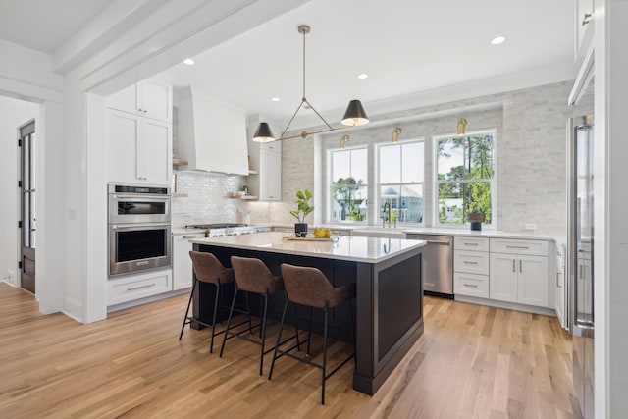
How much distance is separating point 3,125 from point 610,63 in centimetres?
735

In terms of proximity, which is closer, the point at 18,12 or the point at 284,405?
the point at 284,405

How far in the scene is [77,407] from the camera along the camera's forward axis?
6.55ft

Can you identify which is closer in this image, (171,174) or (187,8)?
(187,8)

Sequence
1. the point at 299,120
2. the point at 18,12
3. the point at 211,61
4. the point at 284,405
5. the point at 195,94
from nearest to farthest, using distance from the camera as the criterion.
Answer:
the point at 284,405 → the point at 18,12 → the point at 211,61 → the point at 195,94 → the point at 299,120

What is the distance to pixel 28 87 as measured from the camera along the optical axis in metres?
3.50

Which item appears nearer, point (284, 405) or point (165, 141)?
point (284, 405)

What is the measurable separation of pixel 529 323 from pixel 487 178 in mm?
2238

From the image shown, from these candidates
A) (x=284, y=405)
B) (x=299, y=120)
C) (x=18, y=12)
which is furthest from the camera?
(x=299, y=120)

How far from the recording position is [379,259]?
2133mm

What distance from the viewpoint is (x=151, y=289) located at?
411 centimetres

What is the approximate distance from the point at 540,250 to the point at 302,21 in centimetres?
368

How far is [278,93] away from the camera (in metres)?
5.03

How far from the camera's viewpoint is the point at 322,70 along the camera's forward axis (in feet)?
13.5

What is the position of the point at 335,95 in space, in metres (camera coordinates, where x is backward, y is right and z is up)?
(-5.12, 0.34, 1.85)

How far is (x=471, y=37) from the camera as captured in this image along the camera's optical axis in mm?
3346

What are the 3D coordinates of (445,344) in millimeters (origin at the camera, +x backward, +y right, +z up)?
(-2910, 1221, -1253)

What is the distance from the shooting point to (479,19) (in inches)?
119

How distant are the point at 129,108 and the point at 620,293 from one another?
464cm

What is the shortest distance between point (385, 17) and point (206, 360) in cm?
346

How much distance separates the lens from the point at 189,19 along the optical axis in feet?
7.73

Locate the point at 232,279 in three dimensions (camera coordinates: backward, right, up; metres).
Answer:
(-2.89, -0.75, -0.64)

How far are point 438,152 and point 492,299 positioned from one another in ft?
8.14
